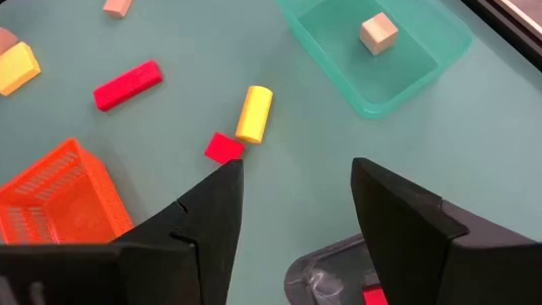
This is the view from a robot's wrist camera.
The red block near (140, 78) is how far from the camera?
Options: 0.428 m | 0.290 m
0.428 m
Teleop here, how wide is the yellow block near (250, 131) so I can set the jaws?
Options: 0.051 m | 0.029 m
0.029 m
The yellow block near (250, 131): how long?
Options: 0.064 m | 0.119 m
0.064 m
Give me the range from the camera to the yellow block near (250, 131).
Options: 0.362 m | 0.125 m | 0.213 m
0.362 m
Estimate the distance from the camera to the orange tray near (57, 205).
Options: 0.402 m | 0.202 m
0.402 m
